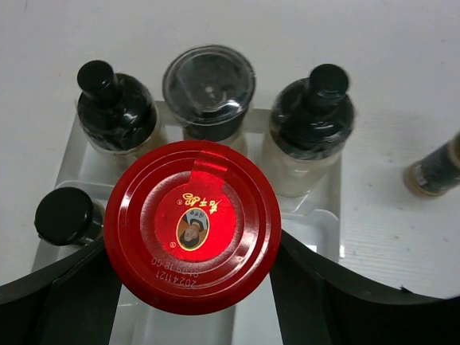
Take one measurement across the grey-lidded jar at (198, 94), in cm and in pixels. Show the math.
Actual size ≈ 5.9 cm
Opposite edges: (162, 90), (250, 102)
Apparent size = √((250 − 162)² + (102 − 90)²) = 89 px
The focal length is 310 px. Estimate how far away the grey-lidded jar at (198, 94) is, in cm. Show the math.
Depth = focal length × actual size ÷ apparent size = 310 × 5.9 ÷ 89 = 20.6 cm
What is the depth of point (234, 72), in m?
0.207
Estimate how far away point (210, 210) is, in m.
0.110
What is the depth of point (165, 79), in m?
0.211
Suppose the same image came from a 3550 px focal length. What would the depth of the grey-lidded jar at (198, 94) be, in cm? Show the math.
Depth = focal length × actual size ÷ apparent size = 3550 × 5.9 ÷ 89 = 235.3 cm
